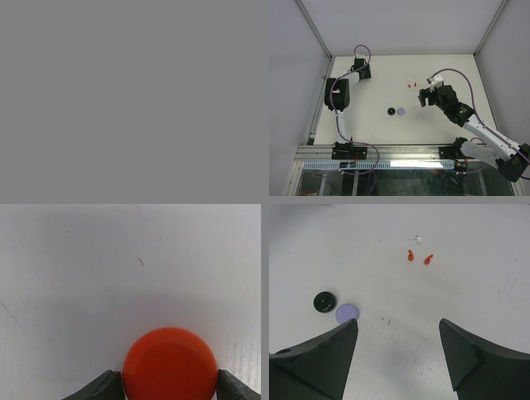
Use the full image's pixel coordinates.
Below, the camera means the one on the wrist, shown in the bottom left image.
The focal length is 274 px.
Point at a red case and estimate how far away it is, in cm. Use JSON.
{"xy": [169, 375], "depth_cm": 13.3}
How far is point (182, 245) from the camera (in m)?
0.15
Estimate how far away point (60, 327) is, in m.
0.15
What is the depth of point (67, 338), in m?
0.15
